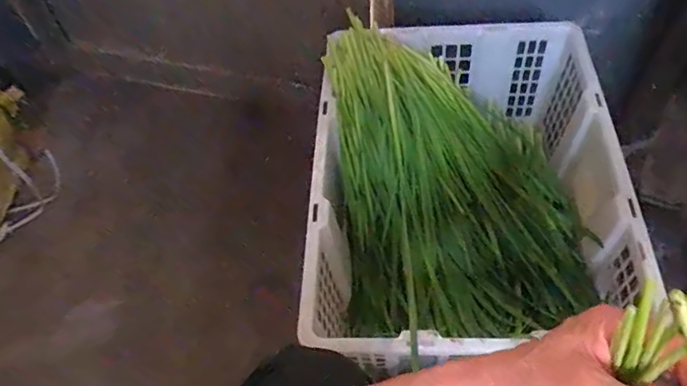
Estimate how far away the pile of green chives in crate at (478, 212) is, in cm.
60.4
